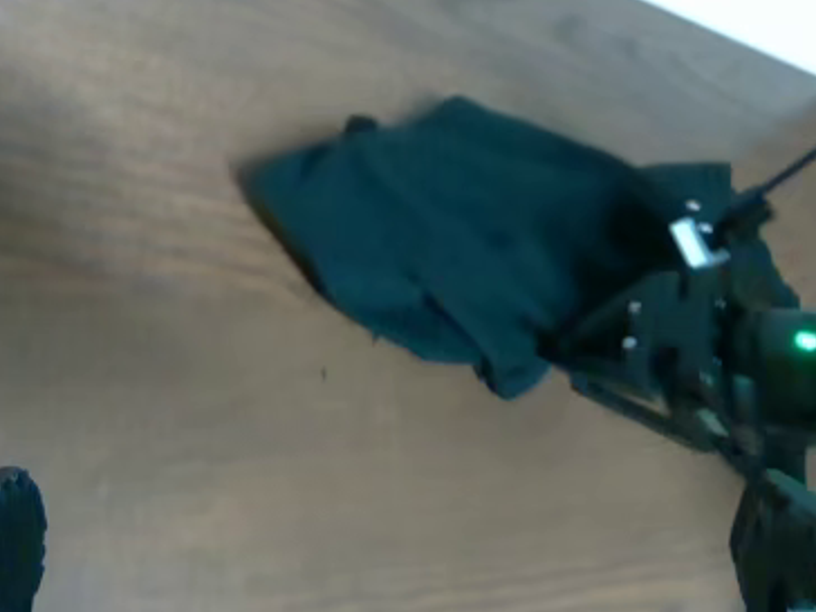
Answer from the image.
claw tip to the black fabric at (x=465, y=225) distance: 30.8cm
